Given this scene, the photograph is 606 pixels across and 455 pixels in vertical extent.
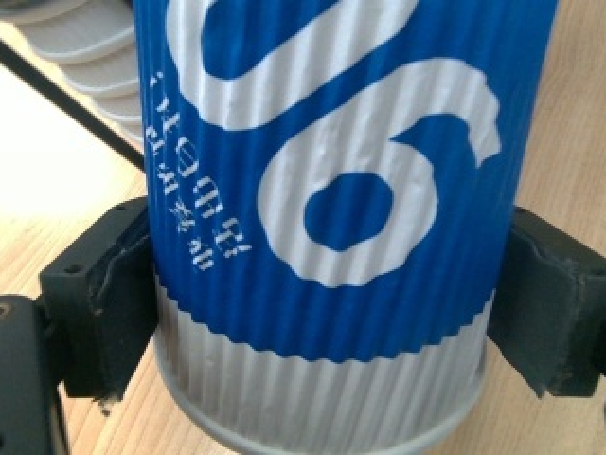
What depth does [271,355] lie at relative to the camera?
6.6cm

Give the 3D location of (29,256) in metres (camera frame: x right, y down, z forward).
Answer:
(-0.164, 0.018, 0.239)

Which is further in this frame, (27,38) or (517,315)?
(27,38)

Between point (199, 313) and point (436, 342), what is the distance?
0.129 ft

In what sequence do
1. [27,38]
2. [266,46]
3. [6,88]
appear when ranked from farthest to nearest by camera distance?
[6,88]
[27,38]
[266,46]

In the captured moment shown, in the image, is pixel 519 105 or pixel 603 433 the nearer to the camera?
pixel 519 105

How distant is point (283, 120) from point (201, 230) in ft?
0.07

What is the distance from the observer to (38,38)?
0.12 m

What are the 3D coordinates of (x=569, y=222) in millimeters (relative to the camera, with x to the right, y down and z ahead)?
(97, -2, 152)

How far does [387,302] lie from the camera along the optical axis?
6.2 centimetres

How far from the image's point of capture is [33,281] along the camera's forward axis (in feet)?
0.75

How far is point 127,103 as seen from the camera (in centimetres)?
13.5

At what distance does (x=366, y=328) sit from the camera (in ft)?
0.21

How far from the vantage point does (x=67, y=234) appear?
23.7 cm

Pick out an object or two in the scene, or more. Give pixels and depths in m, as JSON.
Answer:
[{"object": "cup", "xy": [334, 190], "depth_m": 0.056}]

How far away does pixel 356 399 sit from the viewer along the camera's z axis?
0.07 metres
